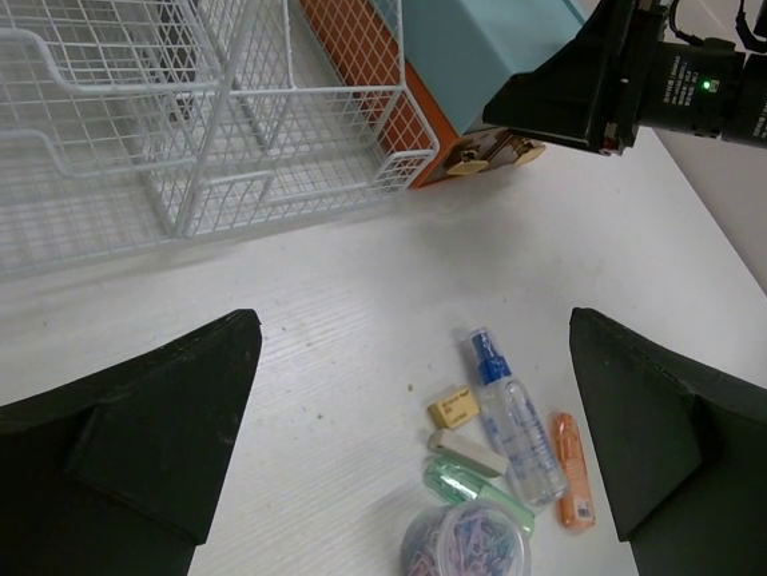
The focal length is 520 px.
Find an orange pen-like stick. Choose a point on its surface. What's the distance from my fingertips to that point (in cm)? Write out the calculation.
Where the fingertips would meet: pixel (410, 319), depth ≈ 14.9 cm
Orange pen-like stick: pixel (575, 508), depth ≈ 38.2 cm
Forward = object depth - fingertip depth = 38.2 - 14.9 = 23.3 cm
Right of the fingertips ≈ 11.2 cm
Down from the fingertips ≈ 16.5 cm
Distance = √(forward² + right² + down²) = √(23.3² + 11.2² + 16.5²) = 30.7 cm
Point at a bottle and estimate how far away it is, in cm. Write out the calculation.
Position in the image: (512, 421)
Opposite edges: (473, 333), (548, 503)
Apparent size = √((548 - 473)² + (503 - 333)²) = 186 px
Real size ≈ 13.0 cm
Depth = focal length · real size / apparent size = 520 · 13.0 / 186 = 36.3 cm
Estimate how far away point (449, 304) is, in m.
0.430
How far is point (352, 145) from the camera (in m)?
0.456
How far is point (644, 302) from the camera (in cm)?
56.2
